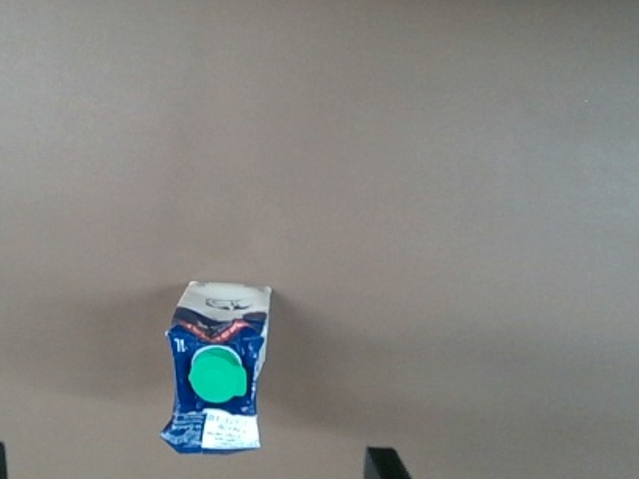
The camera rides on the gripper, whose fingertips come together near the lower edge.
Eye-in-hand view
- the milk from gripper fingertips: 21cm
